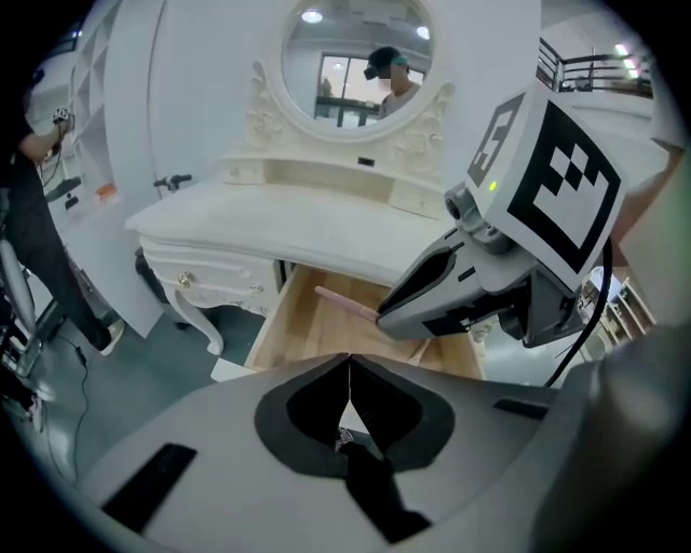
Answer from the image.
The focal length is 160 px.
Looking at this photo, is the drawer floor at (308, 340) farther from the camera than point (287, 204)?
Nope.

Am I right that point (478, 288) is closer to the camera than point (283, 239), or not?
Yep.

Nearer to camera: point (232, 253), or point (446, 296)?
Point (446, 296).

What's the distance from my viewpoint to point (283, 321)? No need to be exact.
About 241 mm.

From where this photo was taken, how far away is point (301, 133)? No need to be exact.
About 400 mm.

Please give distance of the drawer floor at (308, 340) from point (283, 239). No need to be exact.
About 176 mm.

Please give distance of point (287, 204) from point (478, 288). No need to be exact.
About 374 mm.

